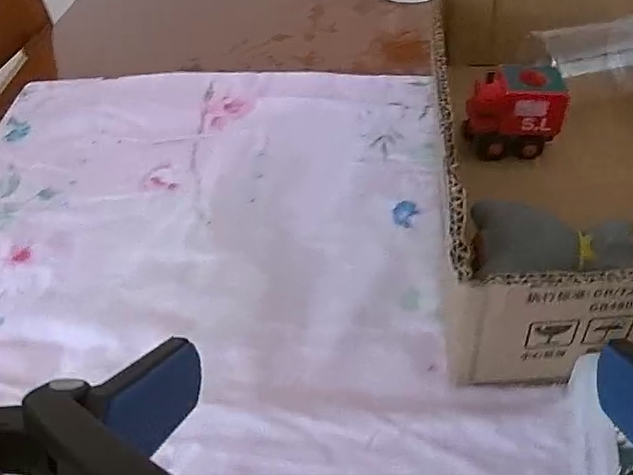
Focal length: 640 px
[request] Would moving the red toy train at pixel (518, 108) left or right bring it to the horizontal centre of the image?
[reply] Left.
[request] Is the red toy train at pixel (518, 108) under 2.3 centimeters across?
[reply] No.
